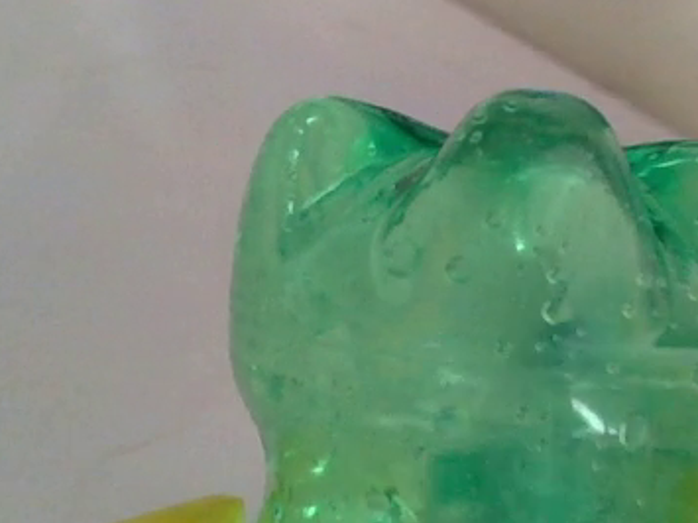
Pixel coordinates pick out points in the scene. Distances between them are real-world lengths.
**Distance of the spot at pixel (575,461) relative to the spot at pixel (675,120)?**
0.65 m

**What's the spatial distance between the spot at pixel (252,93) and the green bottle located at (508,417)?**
0.32 m

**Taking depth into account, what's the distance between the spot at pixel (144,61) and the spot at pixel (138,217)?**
0.08 m

